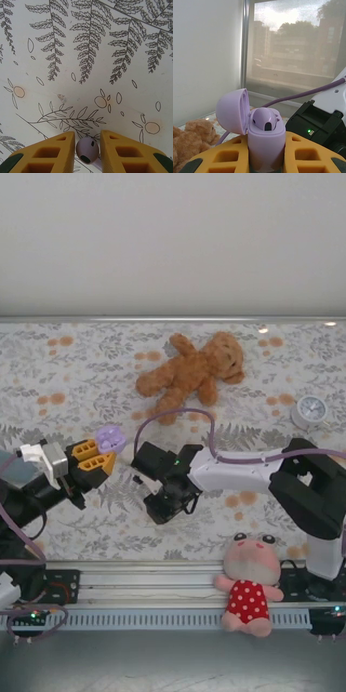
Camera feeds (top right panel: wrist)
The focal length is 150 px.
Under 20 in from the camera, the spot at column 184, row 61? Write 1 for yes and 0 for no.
0
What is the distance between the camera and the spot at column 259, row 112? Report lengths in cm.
Its depth is about 7.7 cm.
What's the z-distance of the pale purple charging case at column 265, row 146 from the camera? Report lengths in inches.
2.7 in, roughly.
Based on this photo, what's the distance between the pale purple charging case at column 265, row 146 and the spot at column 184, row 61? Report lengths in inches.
Straight line: 29.5 in.
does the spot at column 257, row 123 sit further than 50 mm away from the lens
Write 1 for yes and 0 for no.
1
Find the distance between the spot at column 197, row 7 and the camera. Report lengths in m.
Roughly 0.707 m.
